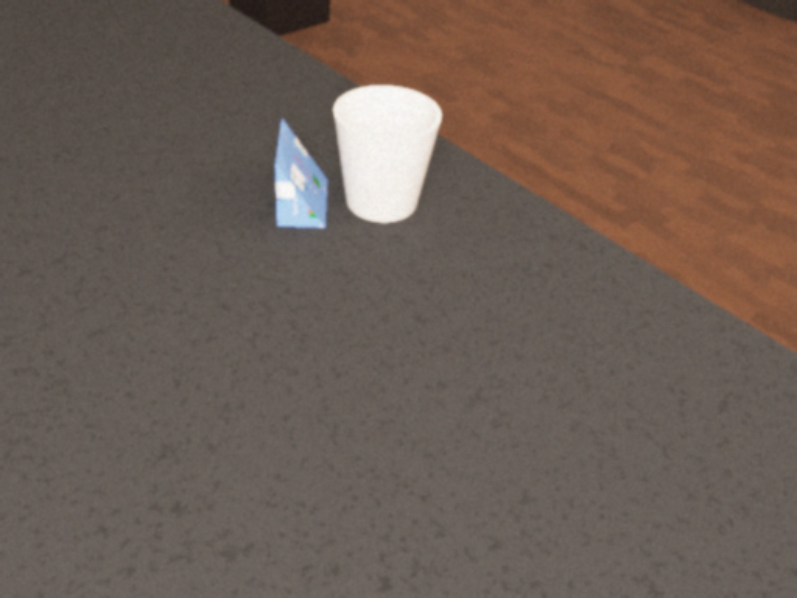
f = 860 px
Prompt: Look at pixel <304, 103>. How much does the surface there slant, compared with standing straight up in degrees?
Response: 90°

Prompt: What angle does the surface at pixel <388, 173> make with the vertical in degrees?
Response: 9°

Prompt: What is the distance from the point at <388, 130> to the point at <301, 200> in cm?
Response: 10 cm

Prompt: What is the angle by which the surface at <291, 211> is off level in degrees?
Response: 90°

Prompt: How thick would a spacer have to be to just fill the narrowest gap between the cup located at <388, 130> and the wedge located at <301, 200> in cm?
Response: 2 cm

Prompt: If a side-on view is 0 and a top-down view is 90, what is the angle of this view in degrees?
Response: 41°

